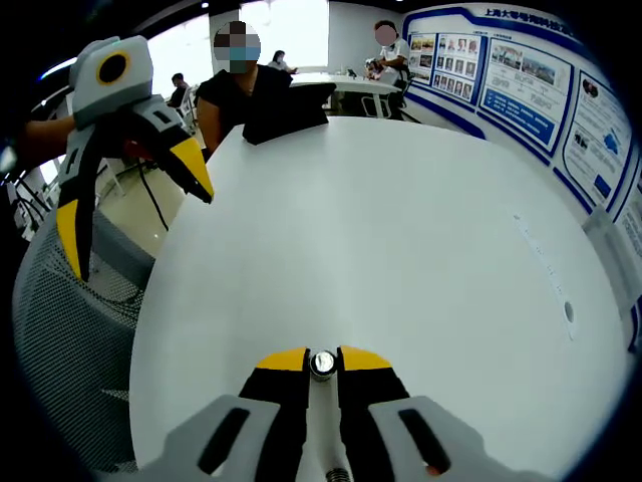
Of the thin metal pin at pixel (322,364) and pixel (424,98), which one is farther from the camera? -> pixel (424,98)
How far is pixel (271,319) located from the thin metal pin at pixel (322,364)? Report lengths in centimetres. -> 8.6
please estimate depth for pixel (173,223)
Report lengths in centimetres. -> 25.0
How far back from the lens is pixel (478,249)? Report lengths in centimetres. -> 22.6
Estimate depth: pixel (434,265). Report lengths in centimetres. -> 20.9
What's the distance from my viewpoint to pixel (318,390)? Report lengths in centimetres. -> 13.4
